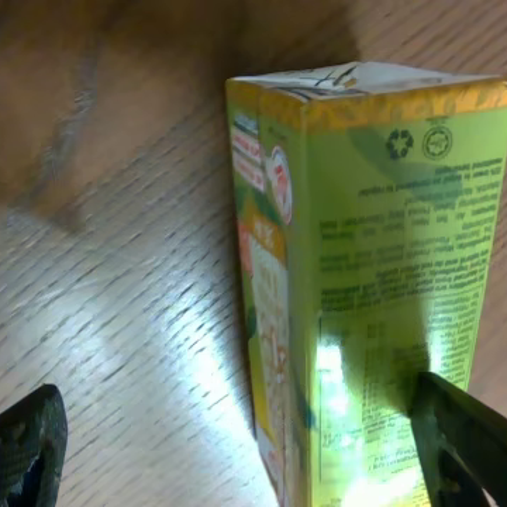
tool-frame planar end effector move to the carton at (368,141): 2 cm right, then 6 cm up
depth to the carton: 7 cm
